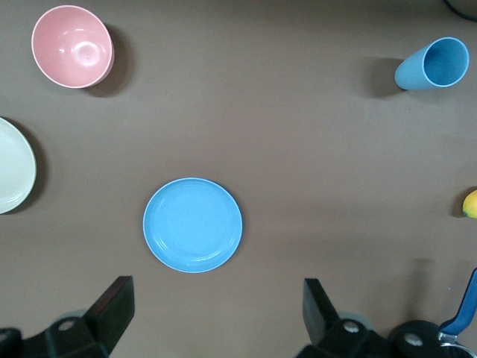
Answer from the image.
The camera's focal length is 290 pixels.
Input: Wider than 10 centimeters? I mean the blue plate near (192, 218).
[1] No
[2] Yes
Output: 2
